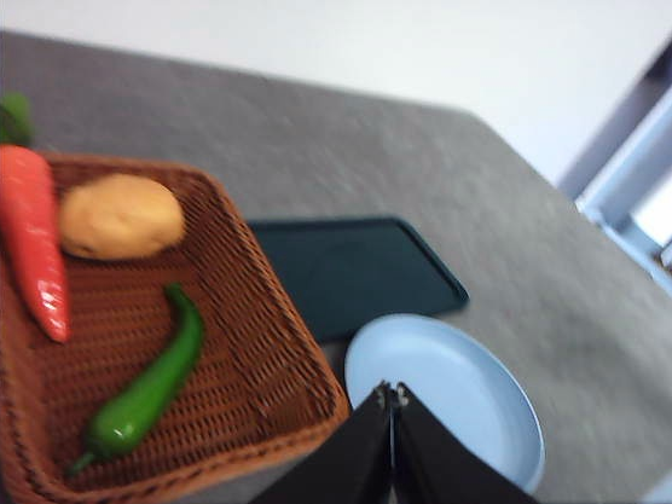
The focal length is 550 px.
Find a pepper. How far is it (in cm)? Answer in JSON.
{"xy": [144, 388], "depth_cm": 34.4}
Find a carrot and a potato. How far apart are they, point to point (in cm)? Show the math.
Carrot: pixel (34, 241), depth ~ 37.1 cm
Potato: pixel (122, 216), depth ~ 40.9 cm
Offset in the image plane ~ 4.6 cm
Depth offset = 40.9 - 37.1 = 3.8 cm
Straight-line distance = sqrt(offset in the image plane**2 + depth offset**2) = sqrt(4.6**2 + 3.8**2) = 6.0 cm
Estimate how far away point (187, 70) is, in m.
0.76
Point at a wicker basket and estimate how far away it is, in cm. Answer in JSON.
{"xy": [268, 363], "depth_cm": 41.4}
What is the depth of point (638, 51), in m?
1.40
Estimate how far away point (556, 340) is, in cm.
70.2
